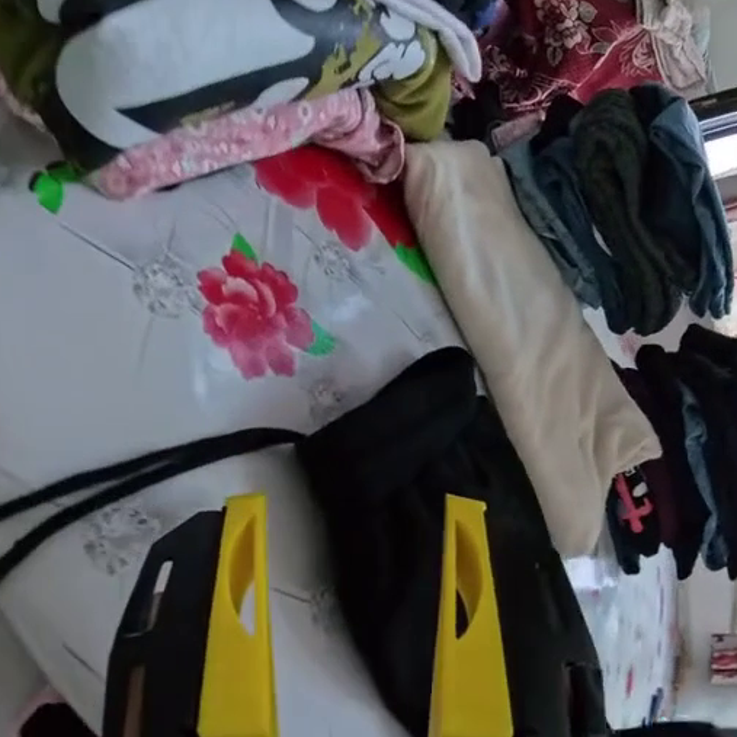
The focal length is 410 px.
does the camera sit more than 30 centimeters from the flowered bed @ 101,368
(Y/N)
N

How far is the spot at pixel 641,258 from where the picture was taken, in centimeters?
50.3 centimeters

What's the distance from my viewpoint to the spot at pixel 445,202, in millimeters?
360 millimeters

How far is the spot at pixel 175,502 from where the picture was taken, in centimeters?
16.3 centimeters

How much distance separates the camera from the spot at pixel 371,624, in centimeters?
19.5 centimeters

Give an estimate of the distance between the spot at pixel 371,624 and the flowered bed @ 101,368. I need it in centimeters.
19.0 centimeters

